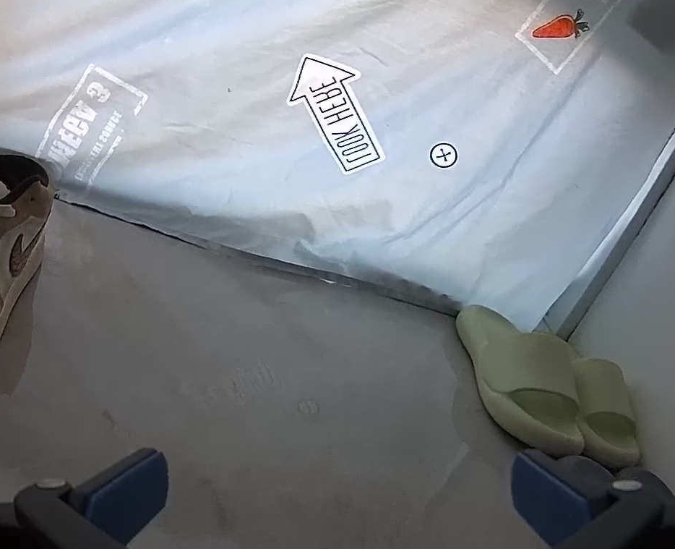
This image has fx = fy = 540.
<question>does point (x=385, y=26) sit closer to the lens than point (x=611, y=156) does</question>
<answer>Yes</answer>
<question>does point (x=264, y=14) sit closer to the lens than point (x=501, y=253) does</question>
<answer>Yes</answer>
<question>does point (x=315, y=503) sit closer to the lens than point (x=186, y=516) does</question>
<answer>No</answer>
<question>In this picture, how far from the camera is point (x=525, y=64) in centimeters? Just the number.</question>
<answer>53.1</answer>
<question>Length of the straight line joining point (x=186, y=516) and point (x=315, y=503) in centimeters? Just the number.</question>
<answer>9.2</answer>
